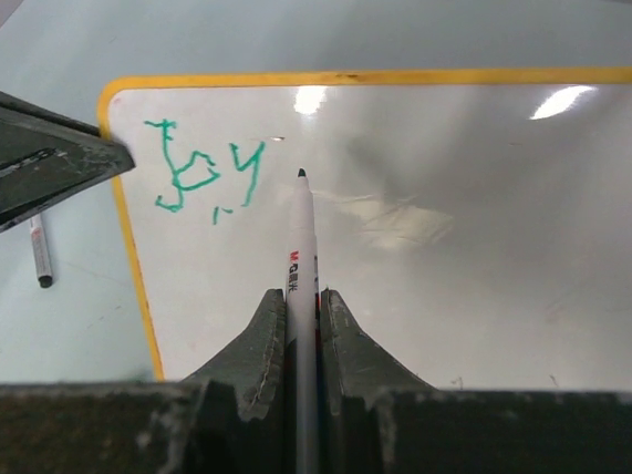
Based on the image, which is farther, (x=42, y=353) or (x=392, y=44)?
(x=392, y=44)

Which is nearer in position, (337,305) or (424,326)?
(337,305)

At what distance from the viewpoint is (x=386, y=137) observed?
206 millimetres

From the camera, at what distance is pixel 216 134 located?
228mm

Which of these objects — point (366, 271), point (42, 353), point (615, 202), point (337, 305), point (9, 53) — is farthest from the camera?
point (9, 53)

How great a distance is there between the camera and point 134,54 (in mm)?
498

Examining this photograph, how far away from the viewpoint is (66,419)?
0.033 m

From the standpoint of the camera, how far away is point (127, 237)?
0.267 metres

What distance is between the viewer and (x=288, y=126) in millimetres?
216

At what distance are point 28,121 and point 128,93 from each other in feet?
0.154

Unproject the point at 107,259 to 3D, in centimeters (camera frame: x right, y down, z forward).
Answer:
(-17.5, 1.9, 39.7)

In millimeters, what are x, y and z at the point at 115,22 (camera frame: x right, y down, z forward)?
(-223, -238, 526)

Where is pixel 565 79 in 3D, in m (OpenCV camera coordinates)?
(0.094, -0.059, 0.180)

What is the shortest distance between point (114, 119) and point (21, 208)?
63 mm

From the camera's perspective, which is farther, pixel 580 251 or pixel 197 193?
pixel 197 193

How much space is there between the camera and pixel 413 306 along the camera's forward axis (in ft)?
0.767

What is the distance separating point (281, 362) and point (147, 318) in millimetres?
222

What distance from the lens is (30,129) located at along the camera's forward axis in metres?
0.217

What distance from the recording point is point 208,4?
509 millimetres

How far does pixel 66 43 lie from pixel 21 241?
24.5 centimetres

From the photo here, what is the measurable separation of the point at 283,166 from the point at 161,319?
0.129 m

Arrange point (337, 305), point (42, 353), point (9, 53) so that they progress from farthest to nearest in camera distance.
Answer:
1. point (9, 53)
2. point (42, 353)
3. point (337, 305)

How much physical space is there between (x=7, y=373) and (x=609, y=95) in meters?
0.435
